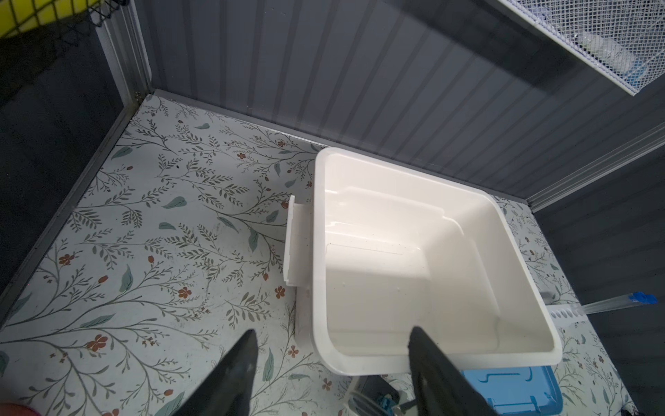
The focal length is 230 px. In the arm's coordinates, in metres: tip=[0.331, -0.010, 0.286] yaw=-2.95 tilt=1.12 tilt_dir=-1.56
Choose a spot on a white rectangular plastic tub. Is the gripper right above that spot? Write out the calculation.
White rectangular plastic tub: pixel (416, 257)
Where the gripper would land: (258, 374)
Offset right in the image ≈ 0.293 m
Offset up in the image ≈ 0.194 m
Image right, in the arm's axes = (cos(yaw), sin(yaw)) = (cos(-2.95), sin(-2.95)) = (-0.982, -0.190)
Image up, in the arm's axes = (-sin(yaw), cos(yaw)) = (0.190, -0.982)
Move = offset right * image right + offset up * image up = 0.293 * (-0.982, -0.190) + 0.194 * (0.190, -0.982) = (-0.251, -0.246) m
Target = tip + move = (0.331, -0.010) + (-0.251, -0.246) = (0.080, -0.256) m
Distance to move = sqrt((-0.251)^2 + (-0.246)^2) = 0.351 m
Lined up (within 0.02 m)? 0.351 >= 0.02, so no
